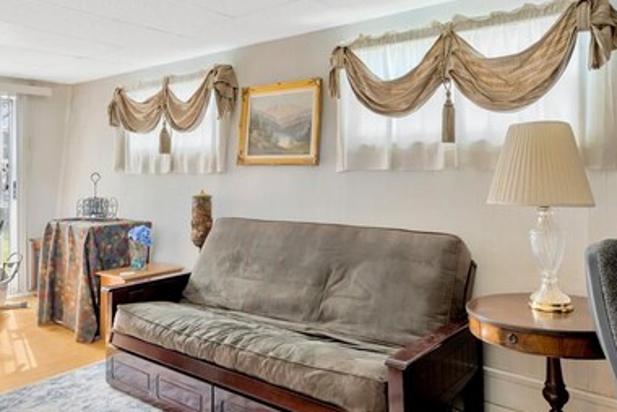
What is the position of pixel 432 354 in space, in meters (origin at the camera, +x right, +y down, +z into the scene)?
(0.52, 0.62, 2.13)

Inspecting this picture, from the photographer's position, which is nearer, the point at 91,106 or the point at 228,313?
the point at 228,313

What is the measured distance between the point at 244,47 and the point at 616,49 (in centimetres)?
252

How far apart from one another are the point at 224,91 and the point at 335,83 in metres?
1.03

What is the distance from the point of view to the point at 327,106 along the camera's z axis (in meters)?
3.33

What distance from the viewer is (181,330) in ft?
9.00

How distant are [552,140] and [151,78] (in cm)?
367

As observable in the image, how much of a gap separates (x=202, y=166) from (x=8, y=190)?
8.27 feet

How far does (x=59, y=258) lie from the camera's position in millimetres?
4372

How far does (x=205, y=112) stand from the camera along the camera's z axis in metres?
3.99

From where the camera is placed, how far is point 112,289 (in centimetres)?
314

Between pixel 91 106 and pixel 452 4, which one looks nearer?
pixel 452 4

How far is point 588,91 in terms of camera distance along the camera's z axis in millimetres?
2352

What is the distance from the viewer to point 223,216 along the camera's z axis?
394 cm

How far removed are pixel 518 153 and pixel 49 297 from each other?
4034mm

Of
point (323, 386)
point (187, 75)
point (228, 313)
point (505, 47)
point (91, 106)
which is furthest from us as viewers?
point (91, 106)

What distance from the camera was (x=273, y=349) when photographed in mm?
2398

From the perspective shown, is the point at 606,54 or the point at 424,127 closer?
the point at 606,54

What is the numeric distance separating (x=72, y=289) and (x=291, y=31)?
2782 millimetres

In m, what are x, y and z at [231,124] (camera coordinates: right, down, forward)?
(-0.61, -0.66, 3.91)

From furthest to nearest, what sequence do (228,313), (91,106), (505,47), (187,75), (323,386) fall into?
(91,106) → (187,75) → (228,313) → (505,47) → (323,386)

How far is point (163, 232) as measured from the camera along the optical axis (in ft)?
14.8

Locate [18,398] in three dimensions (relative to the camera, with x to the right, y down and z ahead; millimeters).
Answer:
(-1687, 1111, 2989)
